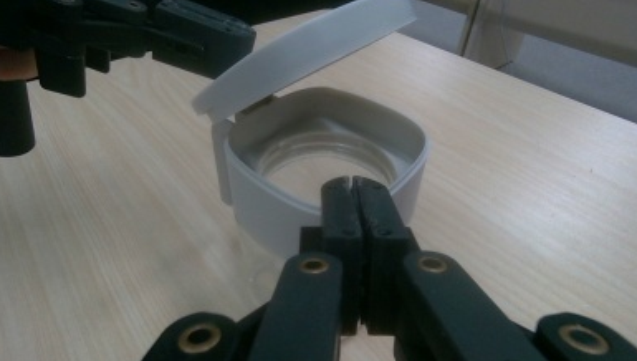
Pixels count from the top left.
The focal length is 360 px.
### What distance is there between the grey collar at pixel x=250, y=207 and the surface at x=556, y=33?
1.713 meters.

### Tell me the distance between the camera and the grey collar at pixel x=250, y=207.
0.128 meters.

### Are the camera and the surface at x=80, y=19 separated by more than 0.065 meters?
Yes.

